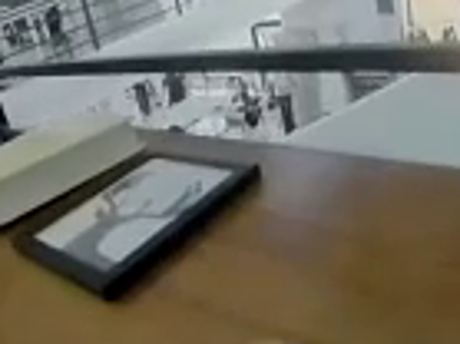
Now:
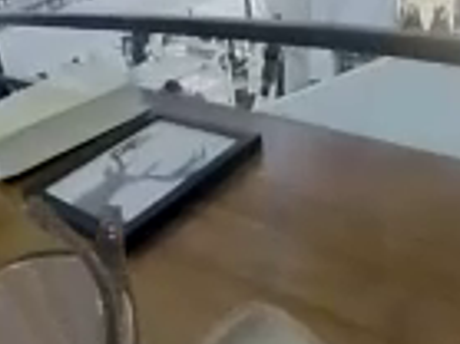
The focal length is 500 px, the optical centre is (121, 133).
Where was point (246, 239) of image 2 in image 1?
[248, 275]
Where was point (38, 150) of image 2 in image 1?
[28, 196]
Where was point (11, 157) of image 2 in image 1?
[1, 204]
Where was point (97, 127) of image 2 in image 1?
[90, 169]
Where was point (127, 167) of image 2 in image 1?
[119, 207]
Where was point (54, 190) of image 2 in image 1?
[44, 236]
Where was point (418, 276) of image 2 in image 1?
[439, 299]
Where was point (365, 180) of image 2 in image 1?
[375, 201]
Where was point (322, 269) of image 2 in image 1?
[332, 301]
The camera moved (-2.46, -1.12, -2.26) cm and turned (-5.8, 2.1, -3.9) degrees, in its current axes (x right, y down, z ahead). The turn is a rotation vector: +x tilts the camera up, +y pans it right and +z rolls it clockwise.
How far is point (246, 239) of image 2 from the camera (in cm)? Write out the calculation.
Match in image 1: (248, 275)
Lens distortion: small
Corrected for the turn = (248, 275) rotated by (5.8, -2.1, 3.9) degrees = (218, 228)
Shift in x = 218 - 246 = -28 px
Pixels from centre = 218 - 121 = 97 px
Depth = (focal length · move right - pixels from centre · move ahead) / shift = (500 · (-2.46) - 97 · (-2.26)) / (-28) = (-1230 - (-219.22)) / (-28) = -1010.78 / (-28) = 36.1 cm
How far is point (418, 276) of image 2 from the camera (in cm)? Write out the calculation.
Match in image 1: (439, 299)
Lens distortion: too large to triangulate
Estimated depth ≈ 29.2 cm
